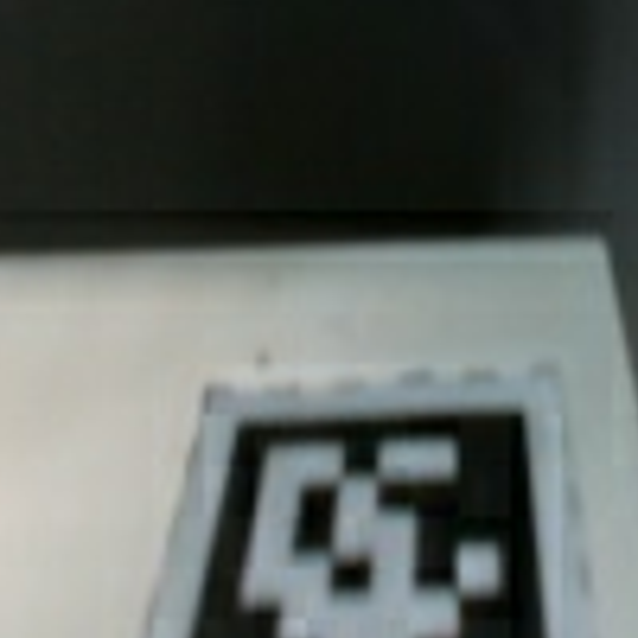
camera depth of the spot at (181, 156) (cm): 10
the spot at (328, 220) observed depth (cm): 10
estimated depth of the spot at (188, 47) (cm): 10
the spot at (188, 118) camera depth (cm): 10
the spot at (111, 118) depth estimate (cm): 10
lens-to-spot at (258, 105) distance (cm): 10
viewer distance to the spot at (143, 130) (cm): 10
